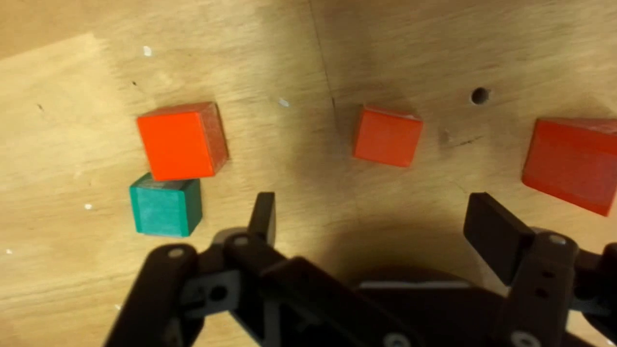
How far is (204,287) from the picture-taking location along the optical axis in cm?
11.0

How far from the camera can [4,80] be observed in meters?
0.219

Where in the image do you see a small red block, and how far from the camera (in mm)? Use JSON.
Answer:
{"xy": [388, 136], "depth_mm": 192}

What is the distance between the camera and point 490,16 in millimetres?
182

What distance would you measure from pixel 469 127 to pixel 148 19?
19.0 centimetres

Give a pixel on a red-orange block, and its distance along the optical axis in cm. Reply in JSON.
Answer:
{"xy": [178, 146], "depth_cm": 19.4}

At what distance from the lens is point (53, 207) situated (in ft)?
0.821

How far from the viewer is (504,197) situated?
0.217m

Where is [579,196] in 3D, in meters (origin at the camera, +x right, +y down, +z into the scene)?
(0.139, 0.012, 0.182)

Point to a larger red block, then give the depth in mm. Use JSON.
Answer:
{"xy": [573, 164], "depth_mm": 182}

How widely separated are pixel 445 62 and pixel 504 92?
0.122ft

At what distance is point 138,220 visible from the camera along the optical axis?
0.218 meters

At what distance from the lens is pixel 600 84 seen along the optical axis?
189mm

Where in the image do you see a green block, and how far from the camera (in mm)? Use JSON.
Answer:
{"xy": [163, 208], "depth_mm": 213}

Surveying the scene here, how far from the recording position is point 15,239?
10.40 inches

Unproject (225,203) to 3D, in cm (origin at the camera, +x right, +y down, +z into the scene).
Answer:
(-5.5, 2.0, 23.6)

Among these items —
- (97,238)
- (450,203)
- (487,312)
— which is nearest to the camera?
(487,312)

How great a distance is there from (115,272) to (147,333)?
0.730 feet

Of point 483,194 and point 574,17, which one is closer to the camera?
point 483,194

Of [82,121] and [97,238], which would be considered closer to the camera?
[82,121]
